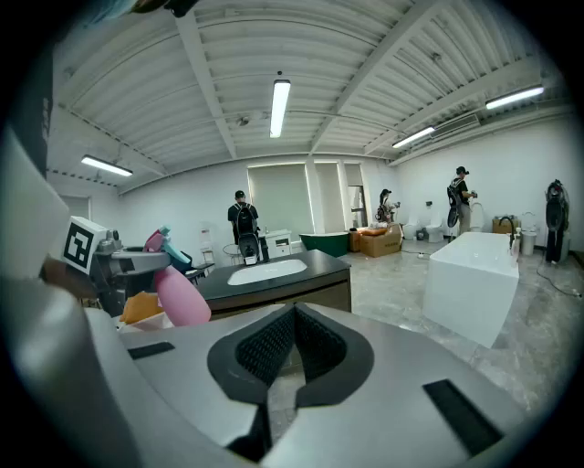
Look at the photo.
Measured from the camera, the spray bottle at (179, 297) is 184 millimeters away.
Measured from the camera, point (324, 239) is 3017 millimeters away.
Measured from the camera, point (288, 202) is 3557 millimeters away.
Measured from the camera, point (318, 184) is 3689 millimeters away.
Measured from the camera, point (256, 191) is 3347 millimeters away.
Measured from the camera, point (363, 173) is 3862 millimeters away.
